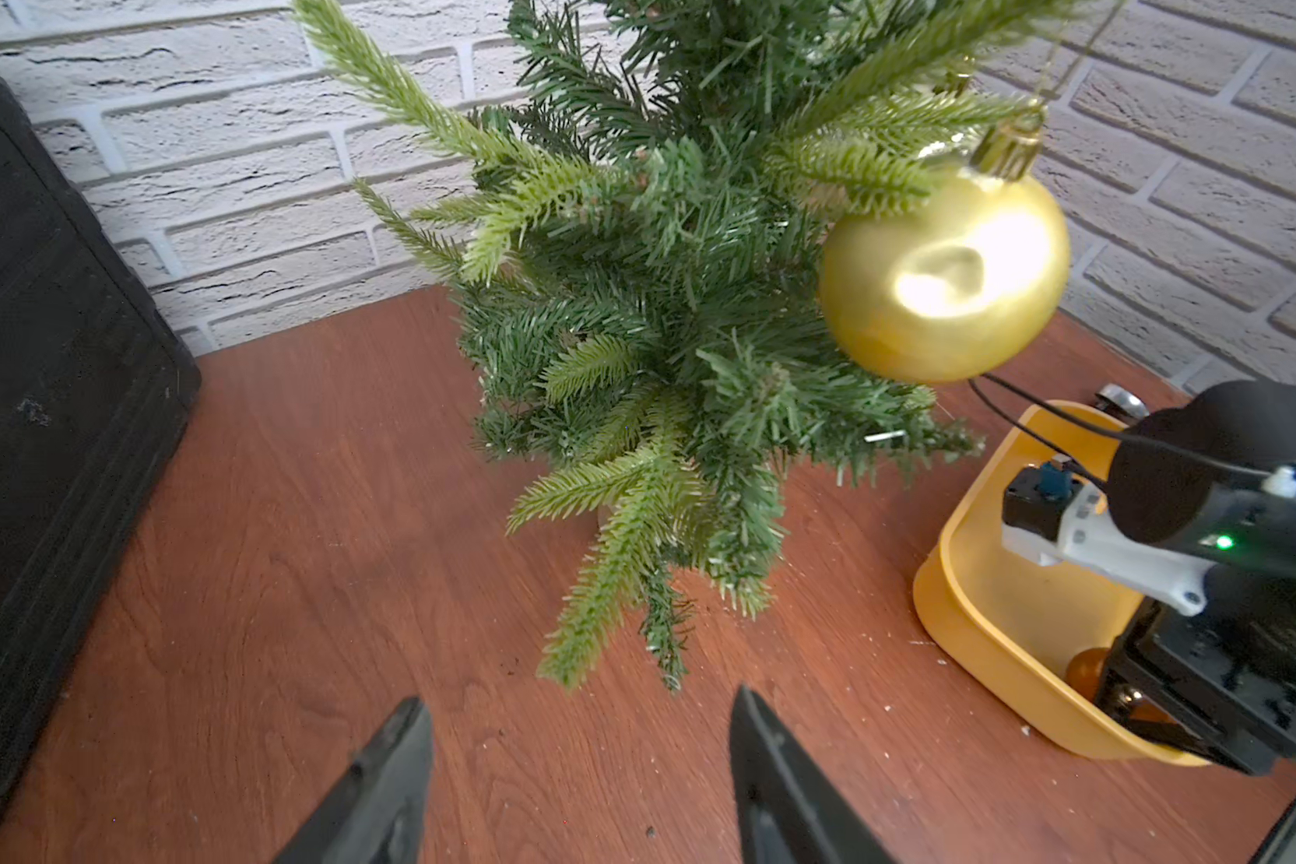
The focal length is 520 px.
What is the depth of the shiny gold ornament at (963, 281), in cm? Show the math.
Real span ~ 3.9 cm
Opposite edges: (919, 207), (1009, 358)
Span in the image = sqrt((1009 - 919)**2 + (358 - 207)**2) = 176 px
Distance from the camera = focal length * real span / span in the image = 520 * 3.9 / 176 = 11.5 cm
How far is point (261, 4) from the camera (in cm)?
39.7
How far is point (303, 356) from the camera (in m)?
0.514
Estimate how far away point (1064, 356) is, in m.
0.548
